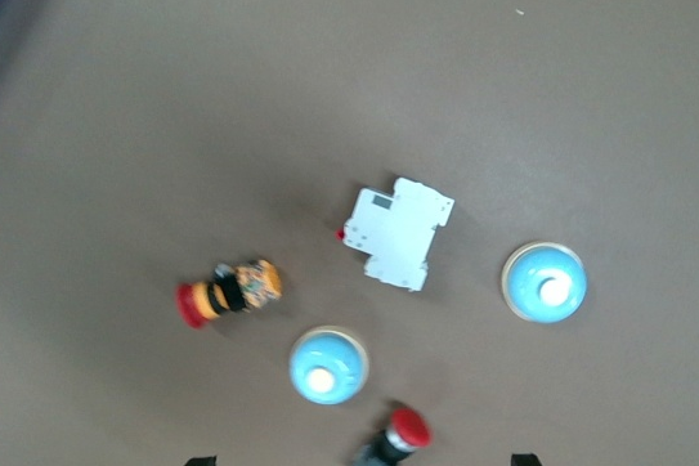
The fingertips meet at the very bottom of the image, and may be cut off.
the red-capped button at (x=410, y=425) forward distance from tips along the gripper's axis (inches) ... 9
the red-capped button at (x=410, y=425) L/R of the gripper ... right
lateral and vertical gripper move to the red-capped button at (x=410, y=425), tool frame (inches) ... right: 1 / down: 3
